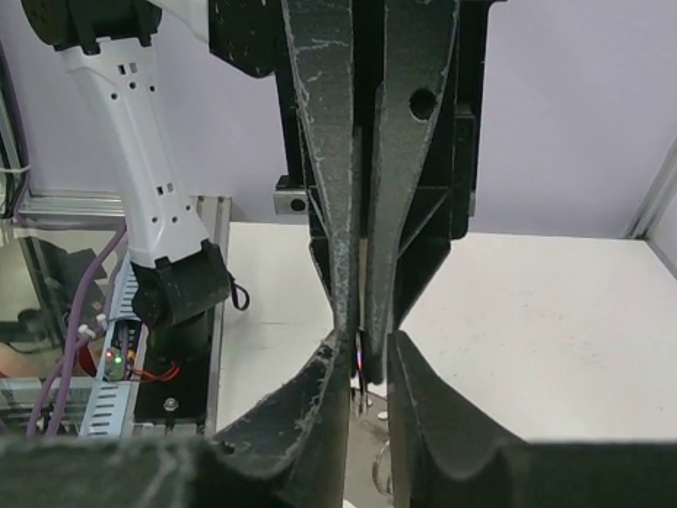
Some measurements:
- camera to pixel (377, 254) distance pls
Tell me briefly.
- 161 mm, roughly.
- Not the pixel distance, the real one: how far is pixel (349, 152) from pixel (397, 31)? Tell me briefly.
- About 36 mm.
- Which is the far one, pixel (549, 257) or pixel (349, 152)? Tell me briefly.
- Pixel (549, 257) is more distant.
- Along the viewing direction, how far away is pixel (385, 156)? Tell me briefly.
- I'd say 163 mm.
